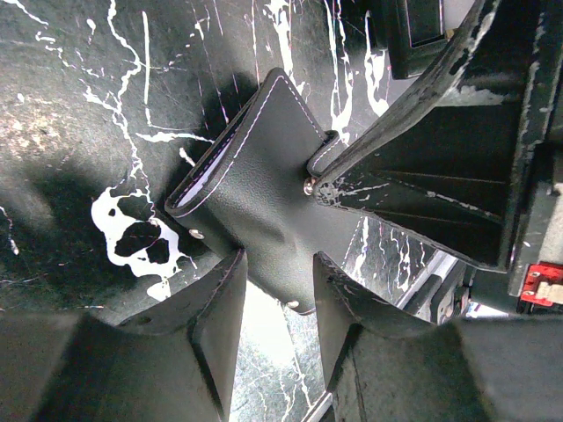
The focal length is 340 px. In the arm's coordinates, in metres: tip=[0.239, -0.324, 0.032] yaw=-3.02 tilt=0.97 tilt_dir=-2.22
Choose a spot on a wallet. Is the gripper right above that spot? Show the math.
Wallet: at (243, 197)
Going straight down, the gripper lands at: (265, 254)
Offset right in the picture ≈ -0.014 m
Offset up in the picture ≈ 0.028 m
Picture right, in the arm's axes = (cos(yaw), sin(yaw)) = (cos(-3.02), sin(-3.02)) = (-0.993, -0.121)
Picture up, in the arm's axes = (-sin(yaw), cos(yaw)) = (0.121, -0.993)
Move = offset right * picture right + offset up * picture up = -0.014 * (-0.993, -0.121) + 0.028 * (0.121, -0.993) = (0.017, -0.026) m
Target = tip + move = (0.239, -0.324) + (0.017, -0.026) = (0.256, -0.350) m
Length of the move = sqrt(0.017^2 + (-0.026)^2) = 0.031 m
Lined up (within 0.02 m)? 0.031 >= 0.02, so no
